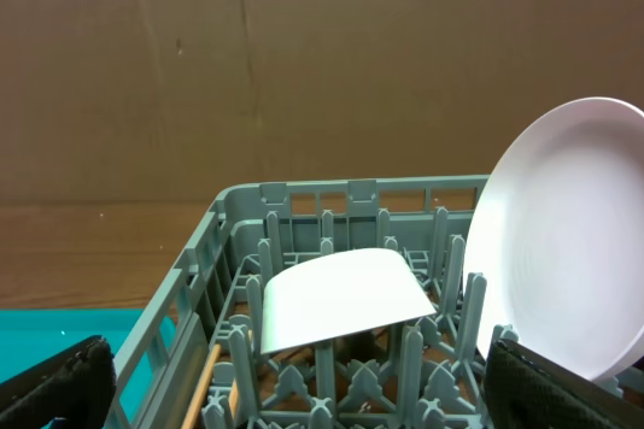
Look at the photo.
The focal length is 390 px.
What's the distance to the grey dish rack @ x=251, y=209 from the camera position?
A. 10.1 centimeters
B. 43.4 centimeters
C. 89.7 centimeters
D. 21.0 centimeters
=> B
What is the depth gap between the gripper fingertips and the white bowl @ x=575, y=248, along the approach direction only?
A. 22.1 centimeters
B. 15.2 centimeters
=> B
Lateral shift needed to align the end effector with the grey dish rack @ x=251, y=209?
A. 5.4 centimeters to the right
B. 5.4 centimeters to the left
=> B
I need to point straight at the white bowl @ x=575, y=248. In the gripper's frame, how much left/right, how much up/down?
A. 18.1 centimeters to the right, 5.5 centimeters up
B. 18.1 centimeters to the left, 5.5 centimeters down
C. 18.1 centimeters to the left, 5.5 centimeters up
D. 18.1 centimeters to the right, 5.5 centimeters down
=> D
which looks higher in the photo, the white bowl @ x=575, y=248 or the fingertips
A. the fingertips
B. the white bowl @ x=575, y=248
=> B
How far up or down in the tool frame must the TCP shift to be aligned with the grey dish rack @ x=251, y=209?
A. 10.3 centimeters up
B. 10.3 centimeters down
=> B
